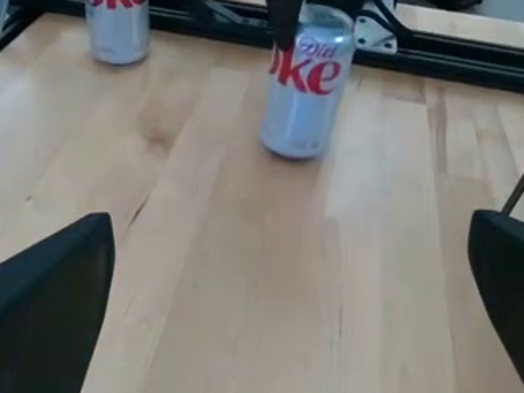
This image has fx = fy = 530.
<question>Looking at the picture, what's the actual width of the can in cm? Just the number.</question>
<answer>6.3</answer>
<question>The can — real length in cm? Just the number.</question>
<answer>13.0</answer>
